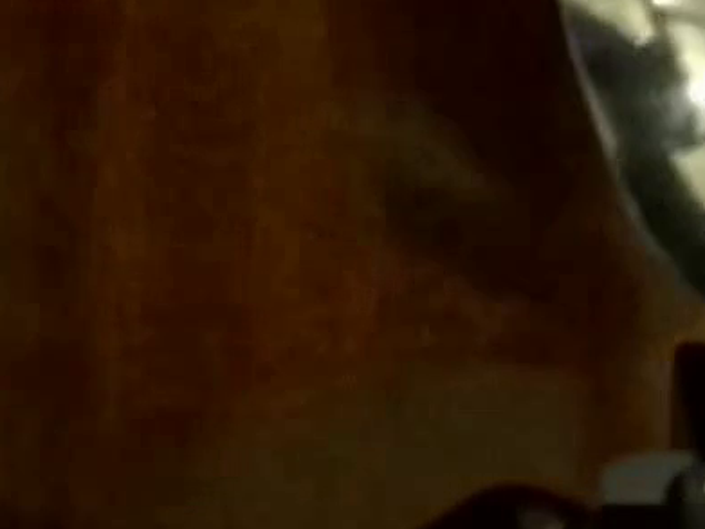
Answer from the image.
**Estimate the camera's range to the spoon seen at [691, 37]. Measure in centimetres. Reply in plain English.**
The spoon seen at [691, 37] sits about 13.8cm away.

**what's the real distance the point at [125, 136] to the point at [460, 26]
Measure in centimetres. Reply in plain English.**
4.7cm

**distance from the point at [377, 170] to the spoon seen at [691, 37], in centimetres? Reply in plain English.**
I get 5.8cm.

**Does the point at [377, 170] sit beyond the 10cm mark from the camera? Yes or no?**
yes

**quick q: the point at [662, 125] under 8cm from the cam? Yes or no?**
no

